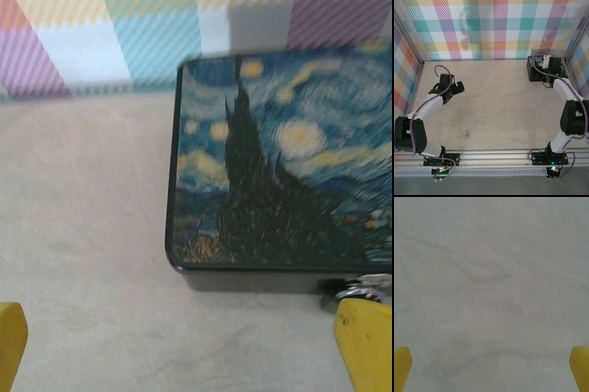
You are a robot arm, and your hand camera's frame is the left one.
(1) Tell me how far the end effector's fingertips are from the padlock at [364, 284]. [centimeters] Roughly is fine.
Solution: About 15 centimeters from the padlock at [364, 284].
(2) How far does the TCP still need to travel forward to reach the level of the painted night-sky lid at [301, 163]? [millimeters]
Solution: About 127 millimeters.
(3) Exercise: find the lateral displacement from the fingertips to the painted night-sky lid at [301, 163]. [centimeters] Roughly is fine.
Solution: 8 centimeters right to line up with the painted night-sky lid at [301, 163].
